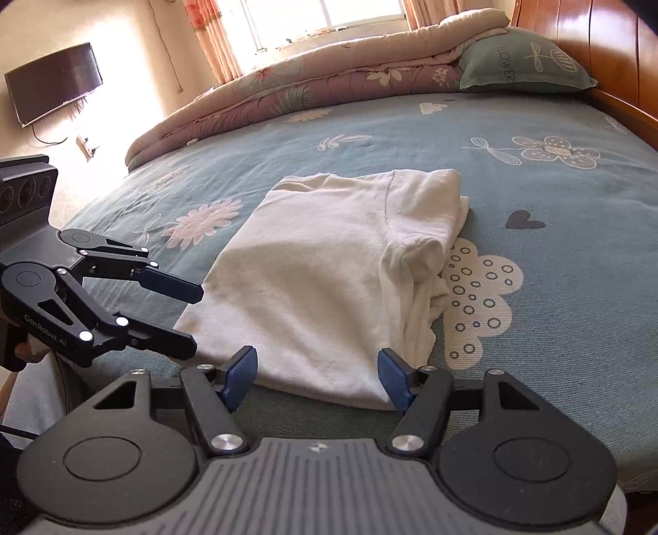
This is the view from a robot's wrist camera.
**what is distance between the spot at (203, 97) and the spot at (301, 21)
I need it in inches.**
69.0 in

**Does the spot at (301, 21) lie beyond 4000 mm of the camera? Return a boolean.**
false

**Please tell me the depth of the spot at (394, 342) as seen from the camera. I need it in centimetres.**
16.9 cm

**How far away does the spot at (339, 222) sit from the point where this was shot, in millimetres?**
272 mm

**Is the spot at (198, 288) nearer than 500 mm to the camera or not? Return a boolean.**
true

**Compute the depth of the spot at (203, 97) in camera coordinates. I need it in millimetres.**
1078 mm

